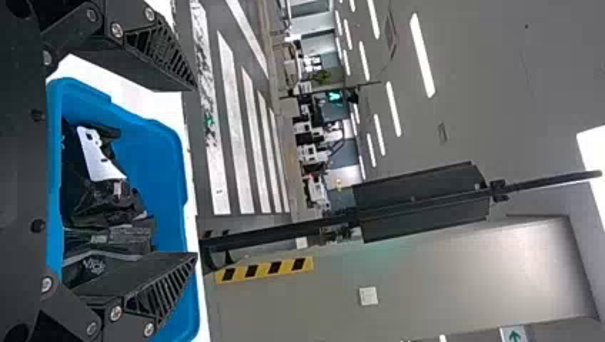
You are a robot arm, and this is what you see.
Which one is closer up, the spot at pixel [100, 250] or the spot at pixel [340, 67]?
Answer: the spot at pixel [100, 250]
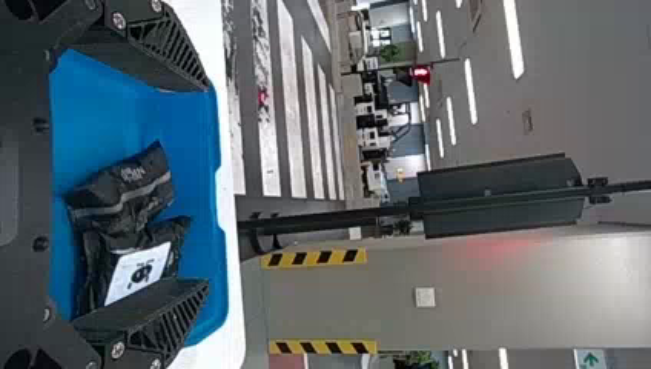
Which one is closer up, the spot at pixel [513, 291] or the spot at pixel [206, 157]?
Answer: the spot at pixel [206, 157]
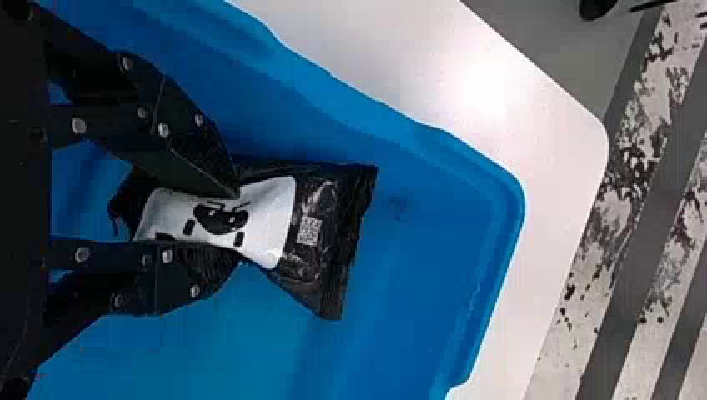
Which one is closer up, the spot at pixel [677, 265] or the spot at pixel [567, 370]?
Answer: the spot at pixel [567, 370]
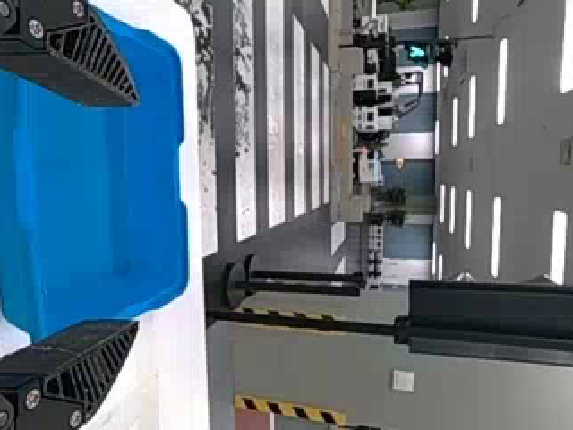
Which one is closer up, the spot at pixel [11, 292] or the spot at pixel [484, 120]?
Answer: the spot at pixel [11, 292]
